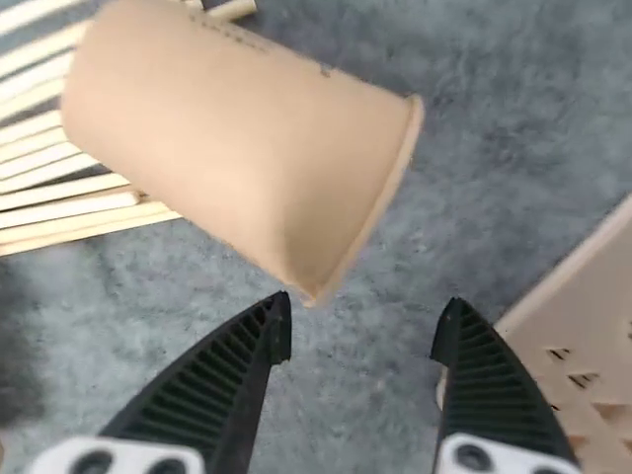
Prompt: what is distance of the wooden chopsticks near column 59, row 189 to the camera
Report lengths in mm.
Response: 185

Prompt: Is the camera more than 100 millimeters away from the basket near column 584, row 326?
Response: Yes.

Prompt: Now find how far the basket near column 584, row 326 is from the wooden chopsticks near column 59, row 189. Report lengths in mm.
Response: 231

